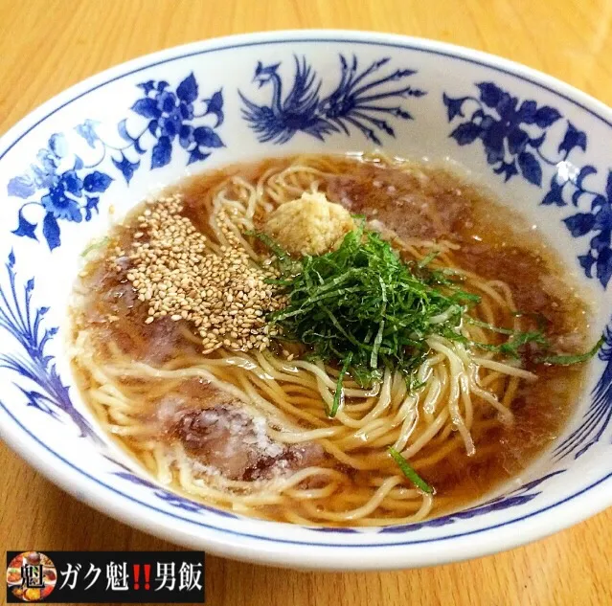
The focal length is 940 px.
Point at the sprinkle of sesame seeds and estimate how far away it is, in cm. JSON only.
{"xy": [199, 279], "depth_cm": 29.8}
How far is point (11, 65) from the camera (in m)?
0.373
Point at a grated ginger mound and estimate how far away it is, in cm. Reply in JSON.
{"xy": [309, 225], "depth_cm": 29.8}
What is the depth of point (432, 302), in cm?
28.0
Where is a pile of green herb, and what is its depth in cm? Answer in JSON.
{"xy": [376, 308], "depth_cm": 26.9}
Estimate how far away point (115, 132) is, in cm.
31.0
